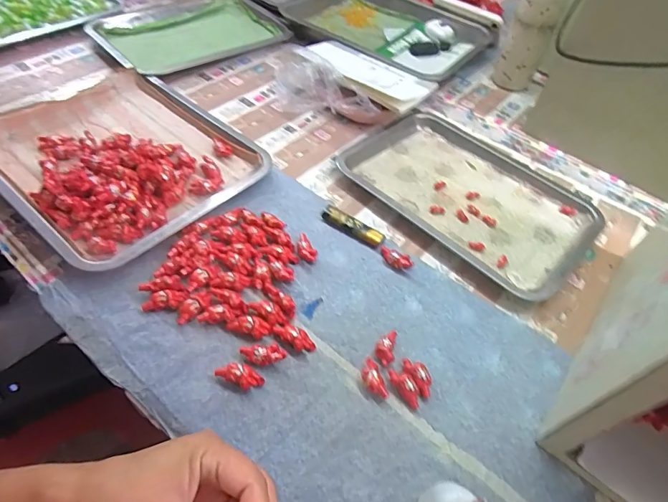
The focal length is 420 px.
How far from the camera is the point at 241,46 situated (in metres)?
0.724

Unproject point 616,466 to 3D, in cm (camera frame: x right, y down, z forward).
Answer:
(23.8, 18.2, 35.5)

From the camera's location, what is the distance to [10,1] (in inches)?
29.28

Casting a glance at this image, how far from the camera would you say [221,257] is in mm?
453

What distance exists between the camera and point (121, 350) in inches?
15.20

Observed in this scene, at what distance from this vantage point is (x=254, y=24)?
0.824 m

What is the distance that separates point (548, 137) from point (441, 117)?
180 mm

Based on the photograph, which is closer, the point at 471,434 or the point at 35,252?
the point at 471,434

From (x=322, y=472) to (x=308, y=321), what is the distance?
0.453 ft

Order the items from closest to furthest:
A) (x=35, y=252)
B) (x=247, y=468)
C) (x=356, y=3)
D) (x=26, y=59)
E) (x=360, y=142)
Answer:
(x=247, y=468)
(x=35, y=252)
(x=360, y=142)
(x=26, y=59)
(x=356, y=3)

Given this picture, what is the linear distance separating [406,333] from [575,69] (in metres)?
0.469

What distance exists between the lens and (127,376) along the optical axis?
1.223 ft

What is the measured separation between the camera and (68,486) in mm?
251

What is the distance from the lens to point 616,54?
53.2 centimetres

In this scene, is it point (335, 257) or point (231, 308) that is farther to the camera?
point (335, 257)

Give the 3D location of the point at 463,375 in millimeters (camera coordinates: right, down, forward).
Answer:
(124, 119, 404)

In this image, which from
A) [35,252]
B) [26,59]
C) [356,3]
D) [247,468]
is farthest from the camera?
[356,3]

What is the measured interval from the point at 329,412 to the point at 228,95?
0.511 metres

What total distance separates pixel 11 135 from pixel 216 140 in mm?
259

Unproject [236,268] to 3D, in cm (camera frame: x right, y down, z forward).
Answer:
(-10.3, 1.9, 44.6)

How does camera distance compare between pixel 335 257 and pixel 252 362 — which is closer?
pixel 252 362

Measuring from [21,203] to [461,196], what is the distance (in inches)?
20.64

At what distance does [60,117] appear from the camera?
57.7 cm
